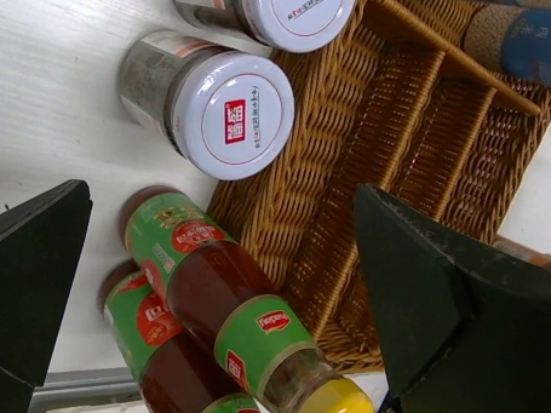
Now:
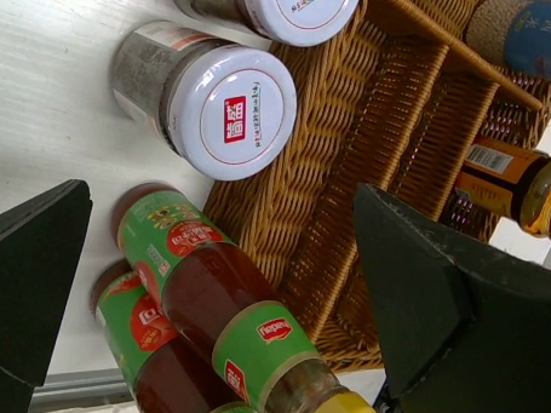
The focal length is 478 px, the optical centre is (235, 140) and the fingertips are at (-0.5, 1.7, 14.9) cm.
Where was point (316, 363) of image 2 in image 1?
[313, 353]
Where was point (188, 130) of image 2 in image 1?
[190, 132]
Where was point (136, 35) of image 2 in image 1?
[142, 44]
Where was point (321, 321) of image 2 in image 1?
[322, 321]
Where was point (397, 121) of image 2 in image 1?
[396, 125]
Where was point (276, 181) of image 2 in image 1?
[276, 181]
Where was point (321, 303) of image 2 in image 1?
[323, 304]
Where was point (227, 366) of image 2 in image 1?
[228, 356]
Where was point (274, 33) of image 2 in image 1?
[271, 40]
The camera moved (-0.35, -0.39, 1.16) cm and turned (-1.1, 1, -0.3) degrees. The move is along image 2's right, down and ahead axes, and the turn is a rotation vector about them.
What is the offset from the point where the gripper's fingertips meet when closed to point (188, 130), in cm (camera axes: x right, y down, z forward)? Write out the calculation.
Same point in image 1: (190, 132)
Lens distortion: small
Without the rotation = (190, 132) rotated by (1.1, -1, 0.3) degrees = (182, 123)
Shift in y = 123 - 130 = -7 px, too small to triangulate
Depth: about 19.9 cm
Right of the camera = (x - centre x) * depth / focal length = (188 - 235) * 19.9 / 478 = -2.0 cm
Down from the camera = (y - centre y) * depth / focal length = (130 - 140) * 19.9 / 478 = -0.4 cm
From the fingertips = (right, down, depth) - fingertips = (-2.0, -0.4, 19.9) - (-0.5, 1.7, 14.9) = (-1.5, -2.1, 5.0) cm
Would the fingertips close on that exact spot? no
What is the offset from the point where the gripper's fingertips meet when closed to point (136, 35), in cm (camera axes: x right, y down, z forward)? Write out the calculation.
Same point in image 1: (142, 44)
Lens distortion: small
Without the rotation = (142, 44) rotated by (1.1, -1, 0.3) degrees = (133, 34)
Shift in x = 133 - 136 = -3 px, too small to triangulate
Depth: about 25.4 cm
Right of the camera = (x - centre x) * depth / focal length = (136 - 235) * 25.4 / 478 = -5.3 cm
Down from the camera = (y - centre y) * depth / focal length = (35 - 140) * 25.4 / 478 = -5.6 cm
From the fingertips = (right, down, depth) - fingertips = (-5.3, -5.6, 25.4) - (-0.5, 1.7, 14.9) = (-4.8, -7.3, 10.5) cm
Would the fingertips close on that exact spot? no
